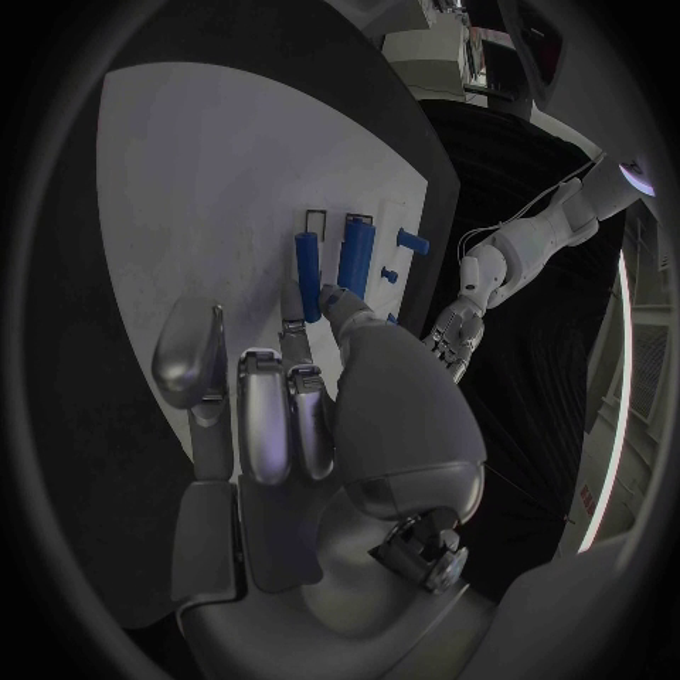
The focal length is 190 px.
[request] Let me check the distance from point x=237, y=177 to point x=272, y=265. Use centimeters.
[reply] 5.3 cm
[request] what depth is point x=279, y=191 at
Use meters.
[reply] 0.108 m
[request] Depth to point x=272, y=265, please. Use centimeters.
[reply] 12.6 cm
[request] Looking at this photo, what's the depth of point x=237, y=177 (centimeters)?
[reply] 8.4 cm
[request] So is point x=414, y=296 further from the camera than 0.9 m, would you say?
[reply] no
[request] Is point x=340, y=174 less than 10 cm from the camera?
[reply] no
